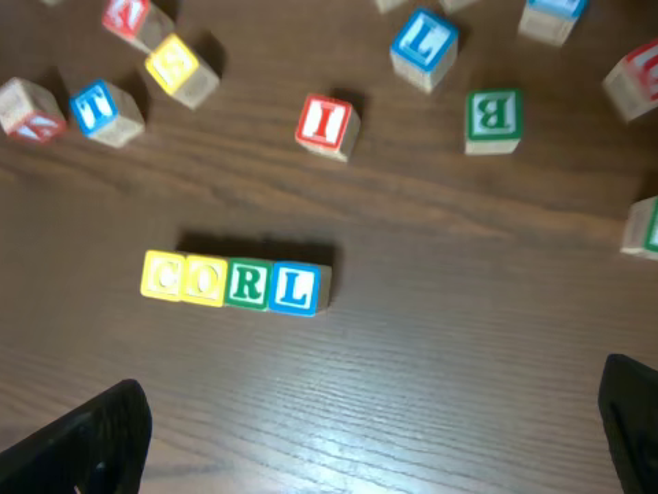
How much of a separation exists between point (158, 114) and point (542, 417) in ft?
1.102

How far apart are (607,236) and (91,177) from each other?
36.6cm

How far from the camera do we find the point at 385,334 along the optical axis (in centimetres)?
28.8

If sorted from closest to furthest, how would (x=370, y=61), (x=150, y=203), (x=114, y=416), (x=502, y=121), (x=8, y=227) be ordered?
(x=114, y=416) < (x=502, y=121) < (x=370, y=61) < (x=150, y=203) < (x=8, y=227)

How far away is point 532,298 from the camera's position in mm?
265

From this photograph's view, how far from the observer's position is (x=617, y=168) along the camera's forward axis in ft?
0.836

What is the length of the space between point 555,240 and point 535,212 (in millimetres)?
21

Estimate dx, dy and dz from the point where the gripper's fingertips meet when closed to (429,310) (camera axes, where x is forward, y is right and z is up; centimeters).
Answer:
(18.7, 5.8, -0.6)

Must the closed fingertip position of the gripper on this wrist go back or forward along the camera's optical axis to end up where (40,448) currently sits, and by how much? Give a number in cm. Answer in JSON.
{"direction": "back", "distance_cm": 2.4}

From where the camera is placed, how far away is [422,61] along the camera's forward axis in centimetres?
25.8

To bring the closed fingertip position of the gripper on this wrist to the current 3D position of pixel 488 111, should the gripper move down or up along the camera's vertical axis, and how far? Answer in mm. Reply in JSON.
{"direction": "up", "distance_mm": 111}

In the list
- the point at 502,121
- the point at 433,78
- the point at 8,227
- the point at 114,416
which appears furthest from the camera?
the point at 8,227

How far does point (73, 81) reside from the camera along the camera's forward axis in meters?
0.361

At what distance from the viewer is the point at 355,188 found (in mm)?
297

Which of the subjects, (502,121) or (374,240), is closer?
(502,121)

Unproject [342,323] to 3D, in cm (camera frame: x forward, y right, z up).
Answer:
(29.6, 0.9, -5.0)

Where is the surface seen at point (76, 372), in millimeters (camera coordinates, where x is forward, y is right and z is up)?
(349, -190, -95)

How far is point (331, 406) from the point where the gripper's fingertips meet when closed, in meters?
0.214

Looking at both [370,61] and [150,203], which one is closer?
[370,61]

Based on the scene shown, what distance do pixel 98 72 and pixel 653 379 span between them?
1.311ft

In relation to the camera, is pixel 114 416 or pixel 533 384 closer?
pixel 114 416

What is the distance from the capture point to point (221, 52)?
32.8 centimetres

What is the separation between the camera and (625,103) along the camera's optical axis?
246 millimetres

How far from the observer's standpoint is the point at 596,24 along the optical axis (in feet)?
0.856

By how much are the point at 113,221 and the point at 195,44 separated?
146mm

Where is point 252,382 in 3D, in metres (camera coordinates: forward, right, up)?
(0.311, -0.052, -0.093)

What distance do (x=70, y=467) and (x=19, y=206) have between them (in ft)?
1.196
